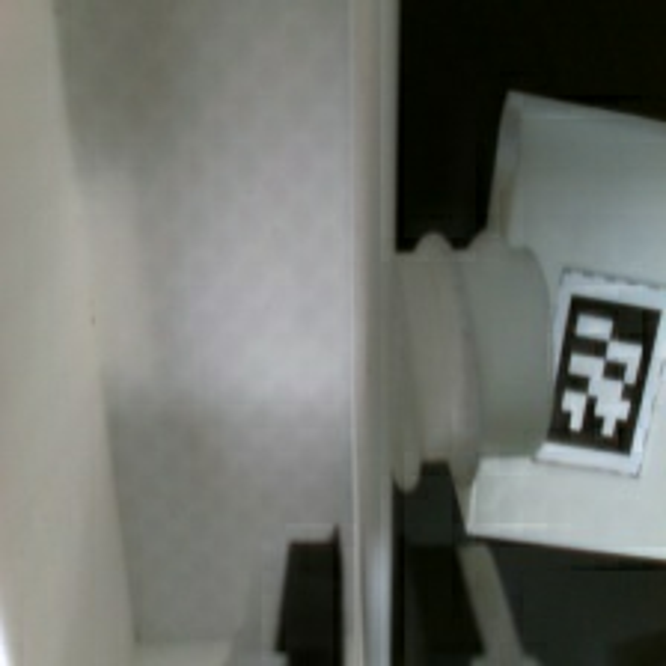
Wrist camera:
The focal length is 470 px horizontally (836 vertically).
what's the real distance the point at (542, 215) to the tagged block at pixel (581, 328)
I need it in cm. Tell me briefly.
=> 1.7 cm
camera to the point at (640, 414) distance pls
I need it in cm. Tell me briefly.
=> Estimated at 10.2 cm.
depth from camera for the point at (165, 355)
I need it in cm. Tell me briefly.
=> Estimated at 9.9 cm.
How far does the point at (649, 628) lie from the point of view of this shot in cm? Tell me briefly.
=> Roughly 13.1 cm from the viewpoint.
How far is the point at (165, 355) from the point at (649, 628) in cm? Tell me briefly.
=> Just about 13.5 cm.
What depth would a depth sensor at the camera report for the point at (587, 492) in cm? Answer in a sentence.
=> The camera is 10.6 cm from the point at (587, 492).
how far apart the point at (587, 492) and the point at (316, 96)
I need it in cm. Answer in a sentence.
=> The distance is about 7.7 cm.
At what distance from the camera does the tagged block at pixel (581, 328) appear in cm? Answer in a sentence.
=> Its depth is about 9.7 cm.
